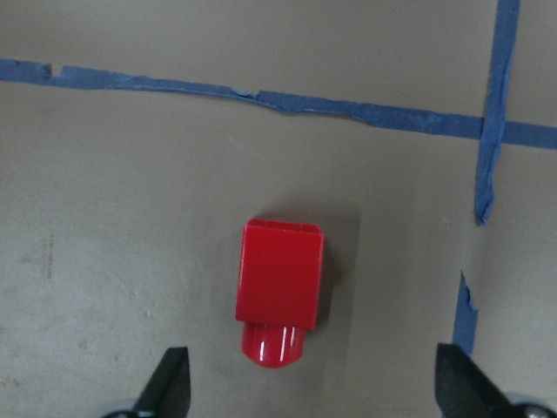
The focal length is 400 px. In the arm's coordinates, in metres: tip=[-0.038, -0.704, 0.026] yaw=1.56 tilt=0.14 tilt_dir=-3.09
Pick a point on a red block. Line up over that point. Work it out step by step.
Red block: pixel (277, 300)
Going straight down, the gripper lands at: (308, 348)
Error right in the image: about -0.012 m
Error up in the image: about 0.024 m
Image right, in the arm's axes = (cos(yaw), sin(yaw)) = (cos(1.56), sin(1.56)) = (0.011, 1.000)
Image up, in the arm's axes = (-sin(yaw), cos(yaw)) = (-1.000, 0.011)
Move = error right * image right + error up * image up = -0.012 * (0.011, 1.000) + 0.024 * (-1.000, 0.011) = (-0.024, -0.012) m
New position = tip + move = (-0.038, -0.704) + (-0.024, -0.012) = (-0.062, -0.716) m
Distance to move = sqrt((-0.024)^2 + (-0.012)^2) = 0.027 m
Already lined up (within 0.02 m)? 0.027 >= 0.02, so no
